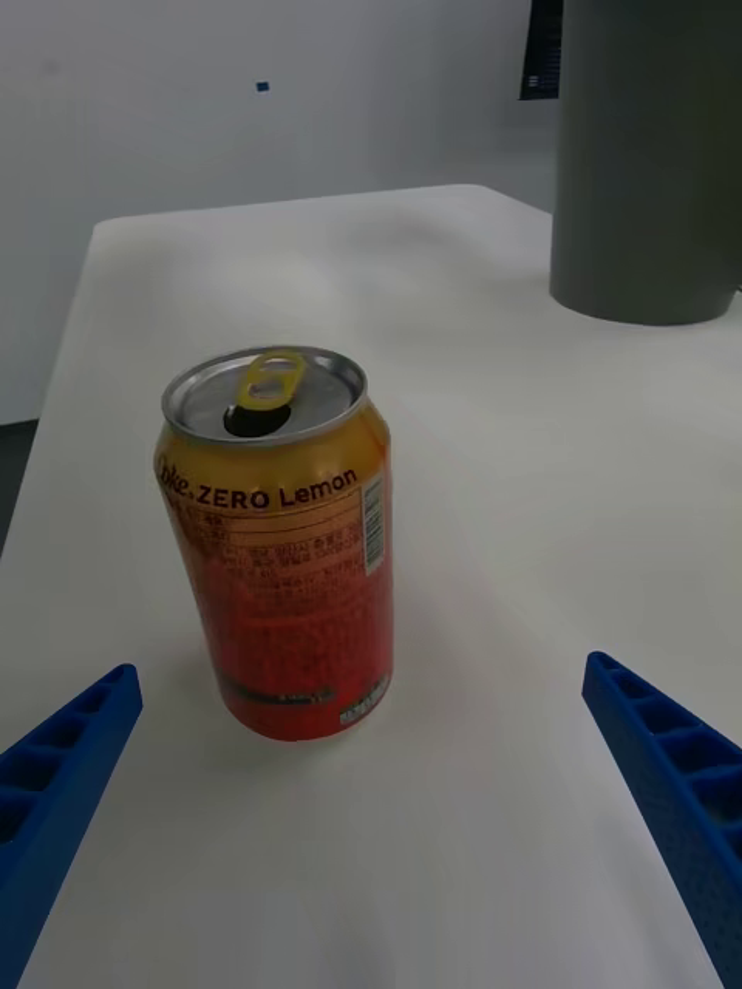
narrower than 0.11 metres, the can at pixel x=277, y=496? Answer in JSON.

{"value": true}

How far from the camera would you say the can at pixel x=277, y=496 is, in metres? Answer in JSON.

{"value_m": 0.148}

